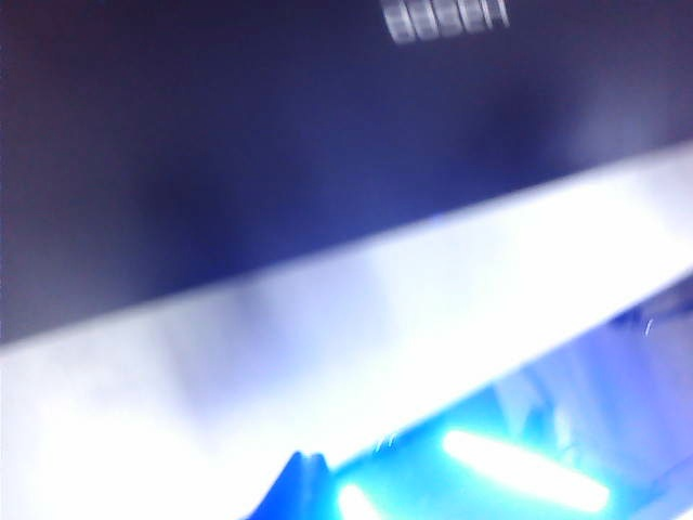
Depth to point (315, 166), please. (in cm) 16.5 centimetres
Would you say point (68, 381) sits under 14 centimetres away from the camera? No
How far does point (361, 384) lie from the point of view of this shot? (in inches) 9.3 inches
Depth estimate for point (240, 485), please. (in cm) 21.7 centimetres
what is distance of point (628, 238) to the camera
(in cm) 28.8 centimetres
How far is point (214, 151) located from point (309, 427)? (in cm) 13.5 centimetres
